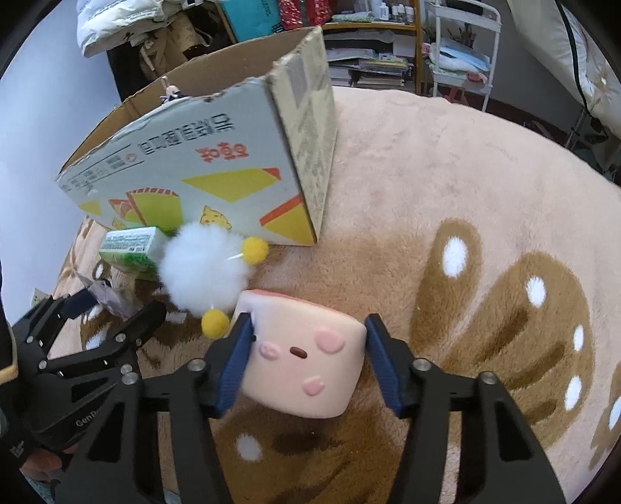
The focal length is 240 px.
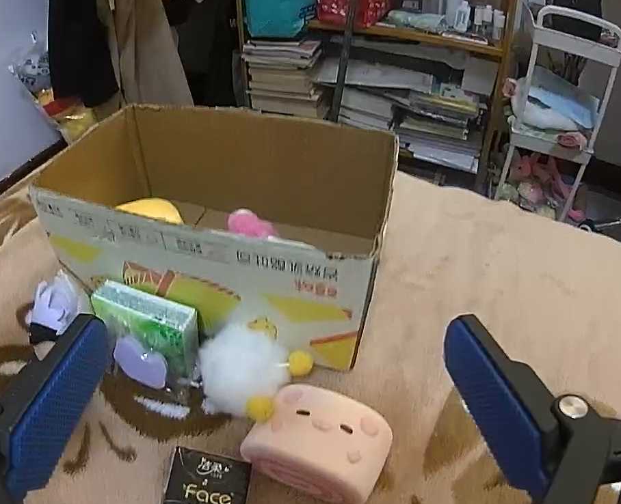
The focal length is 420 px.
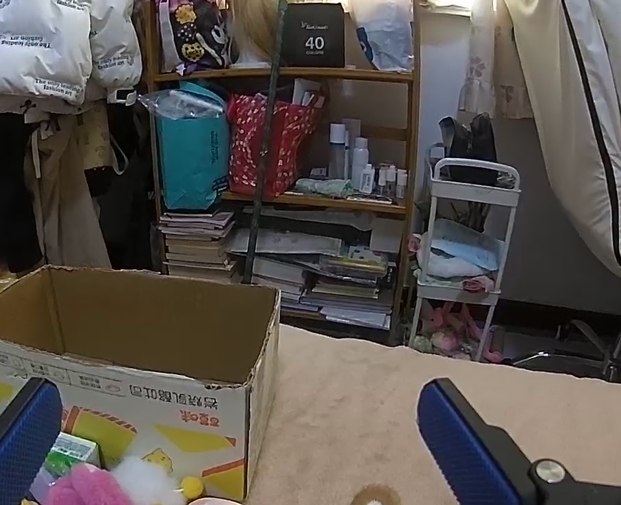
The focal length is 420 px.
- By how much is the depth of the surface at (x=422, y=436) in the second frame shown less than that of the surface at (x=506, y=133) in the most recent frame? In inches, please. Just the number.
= 34.2
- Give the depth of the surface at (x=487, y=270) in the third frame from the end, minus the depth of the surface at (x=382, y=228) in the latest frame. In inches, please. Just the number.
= -39.2
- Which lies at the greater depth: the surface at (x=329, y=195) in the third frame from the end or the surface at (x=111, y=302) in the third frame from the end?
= surface at (x=329, y=195) in the third frame from the end
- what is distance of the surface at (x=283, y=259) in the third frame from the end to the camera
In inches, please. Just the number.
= 6.6
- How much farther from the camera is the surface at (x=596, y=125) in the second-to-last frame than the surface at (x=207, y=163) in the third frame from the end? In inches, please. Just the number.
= 24.0
